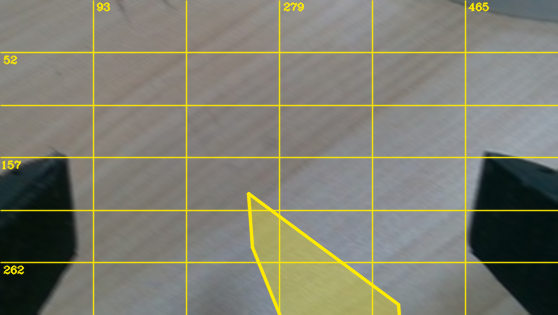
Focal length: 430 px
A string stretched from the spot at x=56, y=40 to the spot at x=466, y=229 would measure 196 mm.
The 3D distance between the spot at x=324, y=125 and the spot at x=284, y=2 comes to 65 mm.
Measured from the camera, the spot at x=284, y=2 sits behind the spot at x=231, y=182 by 36 mm.
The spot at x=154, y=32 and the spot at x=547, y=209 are 167 mm apart.
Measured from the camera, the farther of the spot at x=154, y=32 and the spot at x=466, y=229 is the spot at x=154, y=32.
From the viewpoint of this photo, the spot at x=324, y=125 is 155 mm away.
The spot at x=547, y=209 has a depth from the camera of 78 mm.
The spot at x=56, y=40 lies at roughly 201 mm from the camera.
